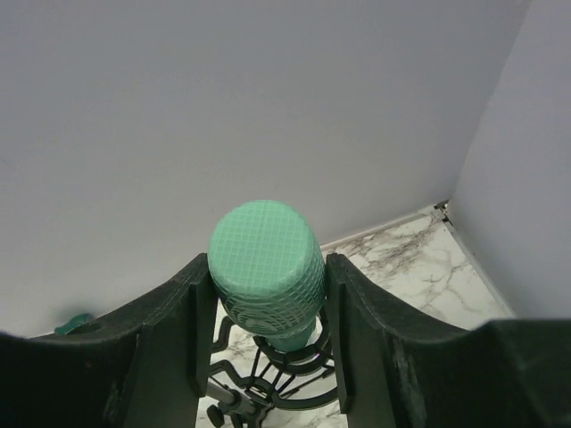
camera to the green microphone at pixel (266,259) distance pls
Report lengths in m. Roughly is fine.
~0.12 meters.
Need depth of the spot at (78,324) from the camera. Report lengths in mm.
~539 millimeters.
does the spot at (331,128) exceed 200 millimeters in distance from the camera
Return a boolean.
True
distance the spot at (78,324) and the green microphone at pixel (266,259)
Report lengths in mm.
~552 millimeters.
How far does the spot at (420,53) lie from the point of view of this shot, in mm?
~359 millimeters.
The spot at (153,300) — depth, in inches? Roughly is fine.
~4 inches.
